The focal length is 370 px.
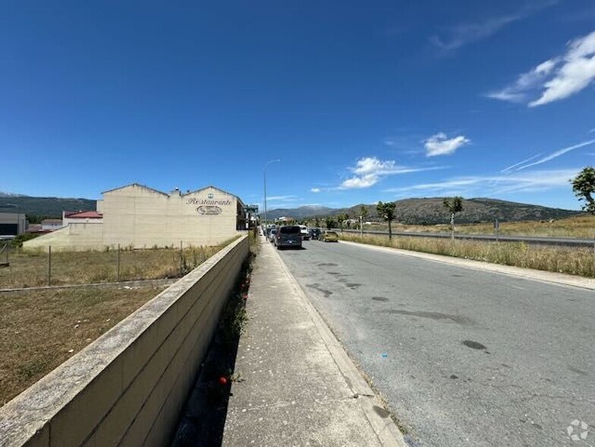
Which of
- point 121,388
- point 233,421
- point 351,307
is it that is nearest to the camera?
point 121,388

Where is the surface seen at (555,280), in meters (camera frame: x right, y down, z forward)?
(8.40, 1.86, 11.96)

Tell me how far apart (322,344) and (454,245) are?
18.8m

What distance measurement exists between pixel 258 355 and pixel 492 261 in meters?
15.8

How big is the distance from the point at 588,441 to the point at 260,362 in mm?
3566

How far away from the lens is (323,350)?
547cm

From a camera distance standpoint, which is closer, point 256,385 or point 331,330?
point 256,385

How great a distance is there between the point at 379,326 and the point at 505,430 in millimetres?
3557

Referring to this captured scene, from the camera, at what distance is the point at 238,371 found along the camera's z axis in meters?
4.80

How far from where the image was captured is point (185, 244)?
157 feet

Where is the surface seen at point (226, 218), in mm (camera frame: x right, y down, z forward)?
(-9596, -667, 49750)

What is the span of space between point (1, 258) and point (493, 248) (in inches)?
1509

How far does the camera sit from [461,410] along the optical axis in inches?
147

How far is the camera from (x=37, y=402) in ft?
5.33

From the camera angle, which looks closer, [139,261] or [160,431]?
[160,431]

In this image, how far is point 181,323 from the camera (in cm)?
376

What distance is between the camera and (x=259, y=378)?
4.55m

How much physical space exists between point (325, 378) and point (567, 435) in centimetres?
238

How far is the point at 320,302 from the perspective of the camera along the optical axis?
9234 millimetres

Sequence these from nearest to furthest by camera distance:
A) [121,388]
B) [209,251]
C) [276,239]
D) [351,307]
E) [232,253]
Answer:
[121,388] < [351,307] < [232,253] < [209,251] < [276,239]

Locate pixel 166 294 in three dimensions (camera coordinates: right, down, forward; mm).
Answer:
(-1457, 790, 4094)

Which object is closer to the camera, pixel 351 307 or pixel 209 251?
pixel 351 307

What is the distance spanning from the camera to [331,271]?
1540 centimetres
